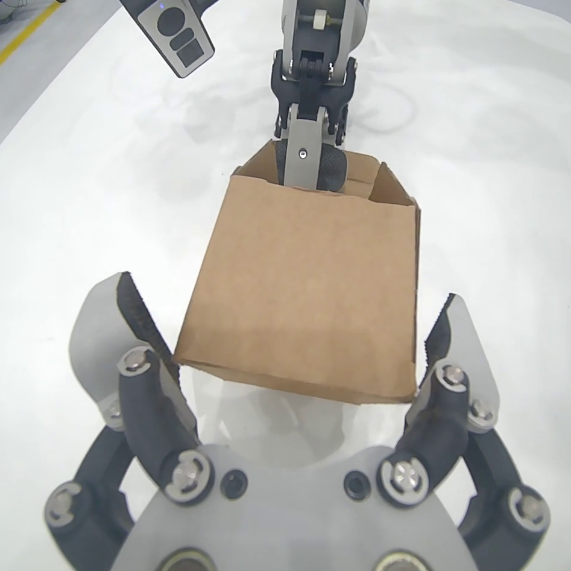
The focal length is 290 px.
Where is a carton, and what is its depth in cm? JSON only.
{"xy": [304, 284], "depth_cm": 10.7}
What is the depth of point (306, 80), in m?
0.16
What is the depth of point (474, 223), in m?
0.22
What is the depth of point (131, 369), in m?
0.07
